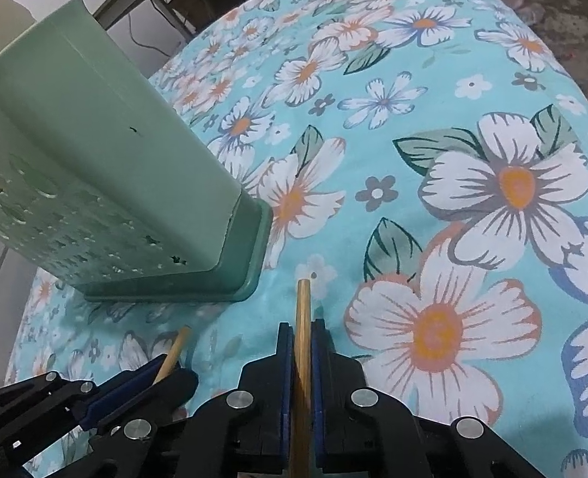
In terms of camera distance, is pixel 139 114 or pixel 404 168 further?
pixel 404 168

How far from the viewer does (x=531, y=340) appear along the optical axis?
0.262ft

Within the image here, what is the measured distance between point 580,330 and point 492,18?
0.211 metres

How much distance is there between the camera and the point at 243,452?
2.53 inches

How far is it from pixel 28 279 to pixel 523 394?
187.0 centimetres

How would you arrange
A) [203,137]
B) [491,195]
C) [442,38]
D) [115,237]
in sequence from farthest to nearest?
[203,137] → [442,38] → [115,237] → [491,195]

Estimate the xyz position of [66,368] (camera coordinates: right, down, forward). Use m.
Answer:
(-0.183, 0.100, 0.208)

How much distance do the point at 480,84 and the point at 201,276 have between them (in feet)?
0.540

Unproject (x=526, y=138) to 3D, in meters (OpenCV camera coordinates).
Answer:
(0.094, -0.043, 0.109)

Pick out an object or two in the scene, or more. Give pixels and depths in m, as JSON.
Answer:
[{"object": "floral bench", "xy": [489, 177], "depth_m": 0.112}]

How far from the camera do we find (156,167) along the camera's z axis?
0.119 m

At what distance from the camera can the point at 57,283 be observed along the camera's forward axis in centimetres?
29.7

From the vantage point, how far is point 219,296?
0.518ft

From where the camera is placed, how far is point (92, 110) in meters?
0.093

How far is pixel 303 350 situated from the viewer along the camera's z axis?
0.360 feet

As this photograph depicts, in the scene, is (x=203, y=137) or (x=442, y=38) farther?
(x=203, y=137)

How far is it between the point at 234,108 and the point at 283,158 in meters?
0.100

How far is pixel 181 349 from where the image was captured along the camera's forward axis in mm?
151
